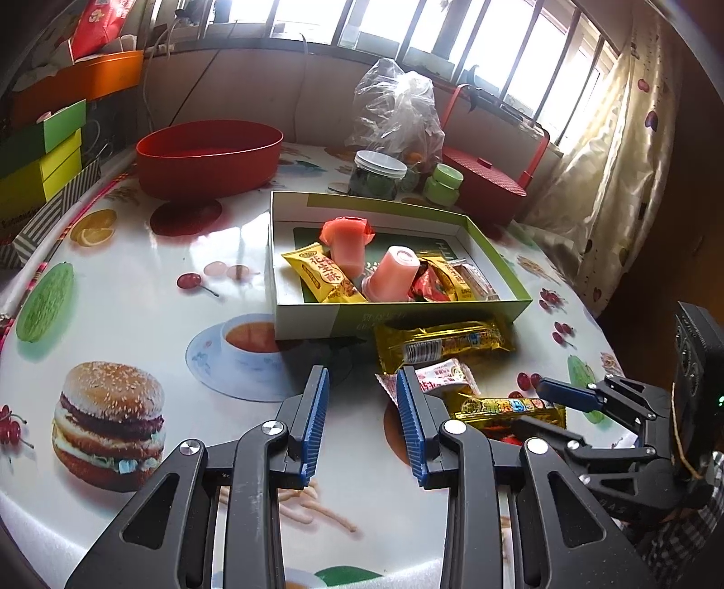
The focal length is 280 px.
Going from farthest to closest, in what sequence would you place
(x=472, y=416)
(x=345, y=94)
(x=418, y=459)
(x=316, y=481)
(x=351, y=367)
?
(x=345, y=94), (x=351, y=367), (x=472, y=416), (x=316, y=481), (x=418, y=459)

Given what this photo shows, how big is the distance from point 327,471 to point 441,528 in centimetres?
7.9

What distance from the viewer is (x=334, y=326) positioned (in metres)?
0.185

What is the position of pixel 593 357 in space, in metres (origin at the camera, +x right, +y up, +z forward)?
(0.320, -0.072, 0.277)

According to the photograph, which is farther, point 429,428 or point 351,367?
point 351,367

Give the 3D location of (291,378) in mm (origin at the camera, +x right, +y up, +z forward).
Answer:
(-43, -46, 166)

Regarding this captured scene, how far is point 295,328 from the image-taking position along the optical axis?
17.6 cm

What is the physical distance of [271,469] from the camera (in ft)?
0.211

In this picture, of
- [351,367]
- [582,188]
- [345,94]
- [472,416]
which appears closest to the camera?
[472,416]

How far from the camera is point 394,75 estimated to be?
13.09 inches

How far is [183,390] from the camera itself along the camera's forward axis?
13.7cm

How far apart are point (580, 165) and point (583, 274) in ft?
1.105

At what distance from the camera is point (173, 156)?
1.061 ft

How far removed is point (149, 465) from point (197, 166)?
276mm

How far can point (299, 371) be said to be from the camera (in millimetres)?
171

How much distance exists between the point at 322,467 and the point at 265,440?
8.1cm

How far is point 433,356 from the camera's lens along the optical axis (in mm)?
187

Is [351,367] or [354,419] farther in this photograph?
[351,367]

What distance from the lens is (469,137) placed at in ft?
1.797

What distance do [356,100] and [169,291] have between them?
416mm

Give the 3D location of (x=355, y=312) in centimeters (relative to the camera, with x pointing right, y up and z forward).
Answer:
(-0.3, -0.5, 17.9)

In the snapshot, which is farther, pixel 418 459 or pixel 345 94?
pixel 345 94

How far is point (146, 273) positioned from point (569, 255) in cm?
86.8
